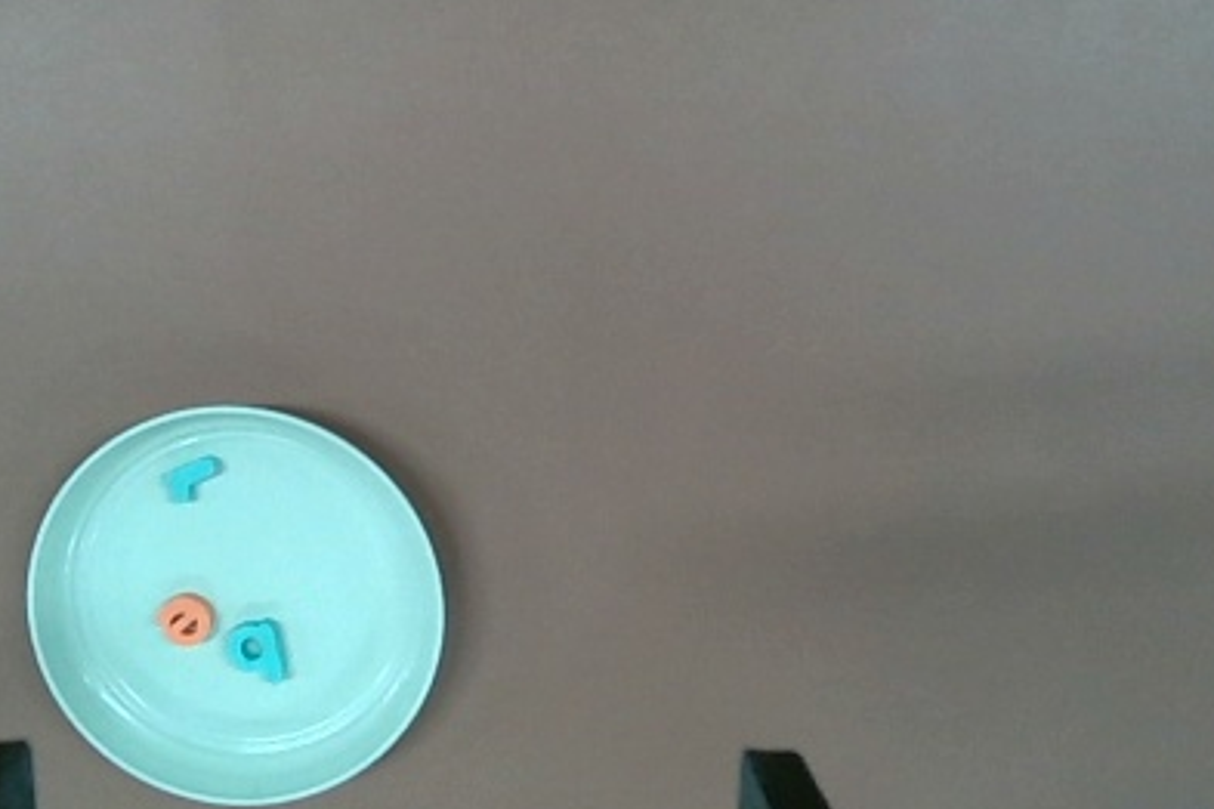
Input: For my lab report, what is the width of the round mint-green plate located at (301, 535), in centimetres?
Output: 20 centimetres
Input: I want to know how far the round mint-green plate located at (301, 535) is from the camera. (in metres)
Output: 0.58 metres
